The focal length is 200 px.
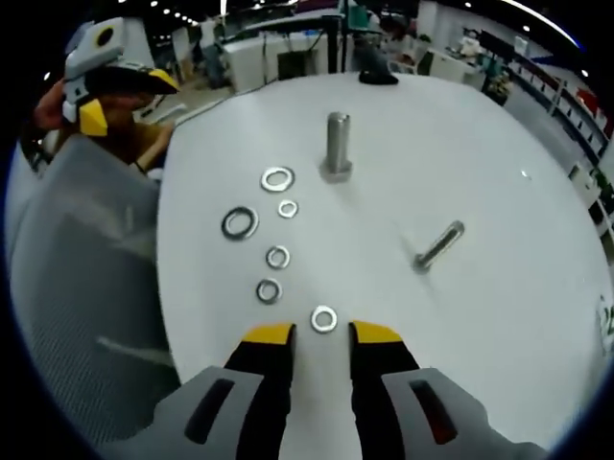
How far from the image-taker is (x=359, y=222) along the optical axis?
0.559 feet

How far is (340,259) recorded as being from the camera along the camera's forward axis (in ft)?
0.51

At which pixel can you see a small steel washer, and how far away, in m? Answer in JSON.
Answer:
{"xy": [325, 319], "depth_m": 0.132}

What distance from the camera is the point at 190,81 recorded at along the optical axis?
3.00m

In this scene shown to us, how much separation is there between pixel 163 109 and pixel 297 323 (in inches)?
180.55

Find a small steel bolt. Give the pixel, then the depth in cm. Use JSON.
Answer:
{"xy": [440, 245], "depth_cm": 11.5}

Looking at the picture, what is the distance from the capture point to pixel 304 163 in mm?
211

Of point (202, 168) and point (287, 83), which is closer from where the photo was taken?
point (202, 168)

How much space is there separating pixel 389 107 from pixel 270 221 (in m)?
0.30

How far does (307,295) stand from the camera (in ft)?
0.46

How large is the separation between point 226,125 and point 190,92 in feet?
14.77

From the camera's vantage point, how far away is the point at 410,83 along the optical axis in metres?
0.39

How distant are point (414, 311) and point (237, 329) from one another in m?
0.13

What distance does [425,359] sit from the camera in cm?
11.1

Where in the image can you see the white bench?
(499, 172)

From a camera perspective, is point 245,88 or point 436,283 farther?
point 245,88

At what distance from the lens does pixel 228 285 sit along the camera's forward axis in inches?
5.75

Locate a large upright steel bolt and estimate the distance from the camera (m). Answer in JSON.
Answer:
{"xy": [336, 144], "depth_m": 0.162}

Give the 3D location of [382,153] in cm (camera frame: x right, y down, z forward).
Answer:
(8.2, -9.6, 21.9)

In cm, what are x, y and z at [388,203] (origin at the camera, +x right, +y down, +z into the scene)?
(7.0, -2.9, 18.0)

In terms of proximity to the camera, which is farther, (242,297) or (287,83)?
(287,83)
